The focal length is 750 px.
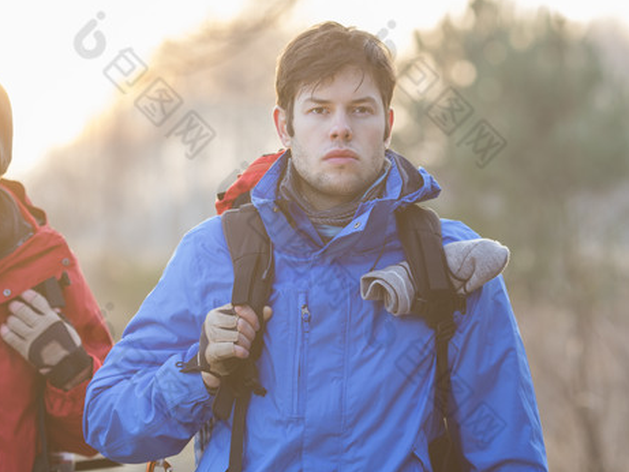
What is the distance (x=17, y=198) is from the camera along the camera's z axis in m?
3.05

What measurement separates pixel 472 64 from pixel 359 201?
1434 centimetres

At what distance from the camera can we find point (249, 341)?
208 cm

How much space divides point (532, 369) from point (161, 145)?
39.9 metres

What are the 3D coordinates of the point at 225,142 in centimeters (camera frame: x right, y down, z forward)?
(-578, -609, 4860)

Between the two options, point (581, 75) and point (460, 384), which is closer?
point (460, 384)

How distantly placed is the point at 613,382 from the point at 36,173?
3034 cm

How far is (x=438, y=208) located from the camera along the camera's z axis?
47.6 feet

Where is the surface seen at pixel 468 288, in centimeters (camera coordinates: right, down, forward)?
(44, 15, 216)

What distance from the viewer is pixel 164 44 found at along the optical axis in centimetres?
1264

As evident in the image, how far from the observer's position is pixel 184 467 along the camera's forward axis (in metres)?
8.65

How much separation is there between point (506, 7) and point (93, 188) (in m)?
26.7

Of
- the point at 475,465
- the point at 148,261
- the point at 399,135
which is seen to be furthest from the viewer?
the point at 148,261

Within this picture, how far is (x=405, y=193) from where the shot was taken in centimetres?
227

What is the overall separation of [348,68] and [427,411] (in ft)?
3.54

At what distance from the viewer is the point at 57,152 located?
1389 inches

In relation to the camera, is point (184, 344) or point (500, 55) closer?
point (184, 344)

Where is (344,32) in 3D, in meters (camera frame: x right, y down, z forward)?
(0.10, -0.66, 2.41)

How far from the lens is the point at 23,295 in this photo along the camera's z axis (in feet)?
8.91

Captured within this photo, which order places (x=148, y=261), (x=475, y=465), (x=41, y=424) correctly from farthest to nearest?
(x=148, y=261), (x=41, y=424), (x=475, y=465)

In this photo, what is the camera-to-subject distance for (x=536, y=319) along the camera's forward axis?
24.1ft

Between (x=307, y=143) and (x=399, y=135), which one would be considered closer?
(x=307, y=143)

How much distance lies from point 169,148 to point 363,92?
4760cm
